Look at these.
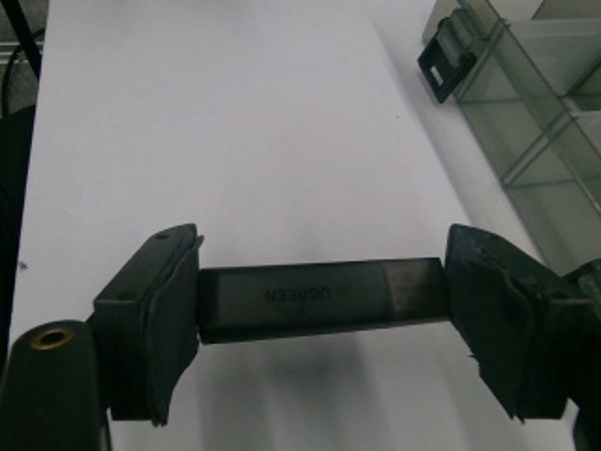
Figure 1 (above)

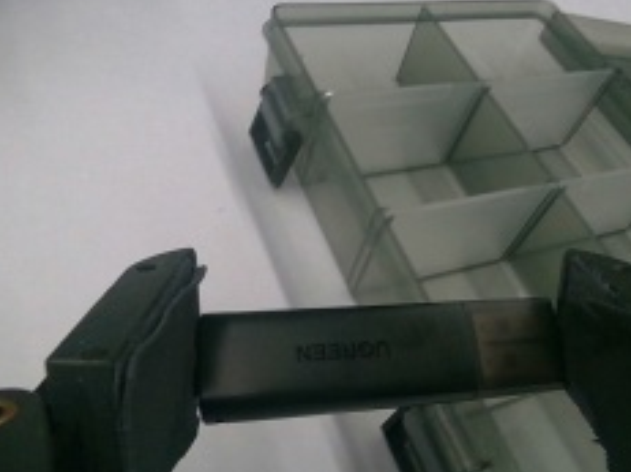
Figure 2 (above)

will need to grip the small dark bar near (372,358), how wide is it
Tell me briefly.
roughly 1.5 centimeters
